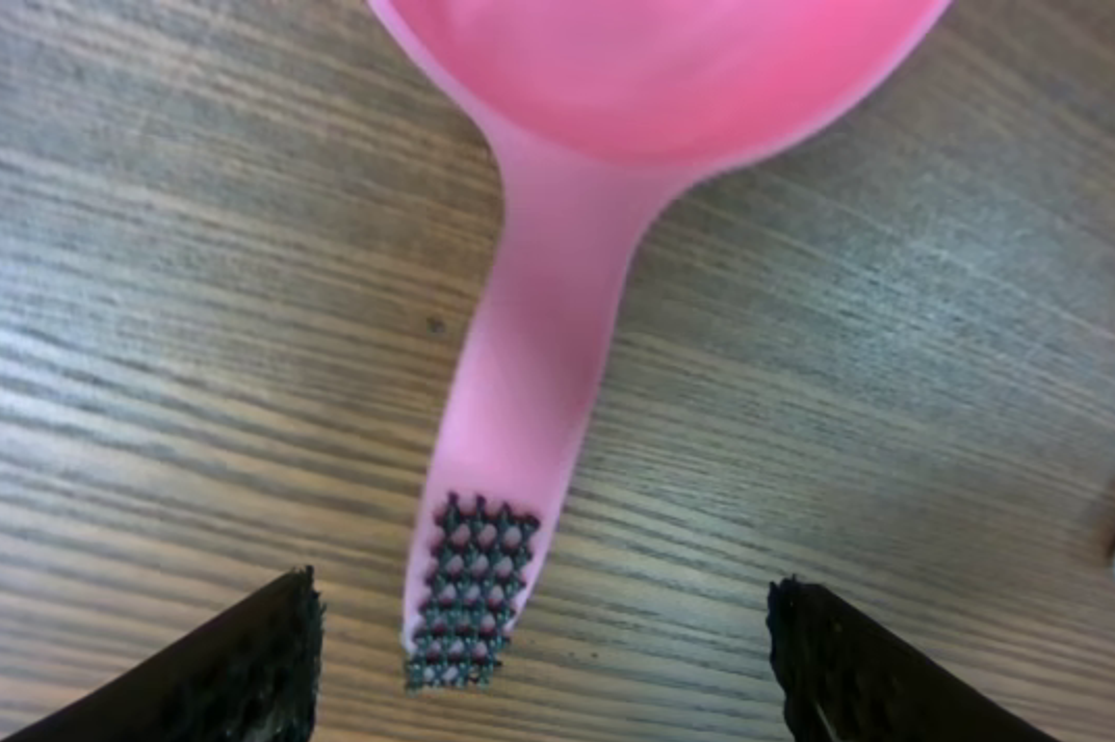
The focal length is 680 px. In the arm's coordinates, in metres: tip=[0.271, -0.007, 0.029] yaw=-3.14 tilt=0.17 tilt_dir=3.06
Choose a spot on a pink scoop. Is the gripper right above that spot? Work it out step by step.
Pink scoop: pixel (627, 94)
Where the gripper would land: (542, 559)
Offset right in the picture ≈ 0.016 m
Offset up in the picture ≈ 0.066 m
Picture right, in the arm's axes = (cos(yaw), sin(yaw)) = (cos(-3.14), sin(-3.14)) = (-1.000, -0.002)
Picture up, in the arm's axes = (-sin(yaw), cos(yaw)) = (0.002, -1.000)
Move = offset right * picture right + offset up * picture up = 0.016 * (-1.000, -0.002) + 0.066 * (0.002, -1.000) = (-0.016, -0.066) m
Goal = tip + move = (0.271, -0.007) + (-0.016, -0.066) = (0.255, -0.073) m
Distance to move = sqrt((-0.016)^2 + (-0.066)^2) = 0.068 m
Lined up (within 0.02 m)? 0.068 >= 0.02, so no
